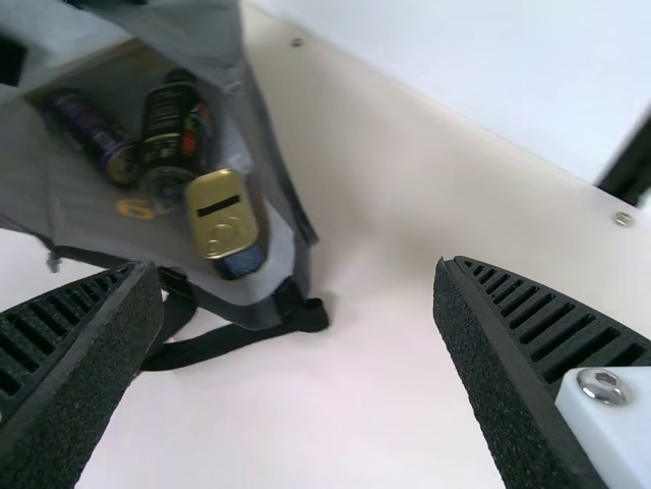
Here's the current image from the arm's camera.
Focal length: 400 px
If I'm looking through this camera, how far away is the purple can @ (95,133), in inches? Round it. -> 18 inches.
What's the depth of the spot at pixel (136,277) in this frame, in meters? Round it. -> 0.10 meters.
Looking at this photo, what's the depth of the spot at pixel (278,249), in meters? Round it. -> 0.39 meters.
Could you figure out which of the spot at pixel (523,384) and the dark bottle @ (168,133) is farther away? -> The dark bottle @ (168,133).
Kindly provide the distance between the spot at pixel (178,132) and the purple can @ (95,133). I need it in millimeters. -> 129 millimeters.
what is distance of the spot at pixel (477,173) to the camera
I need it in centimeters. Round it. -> 40 centimeters.
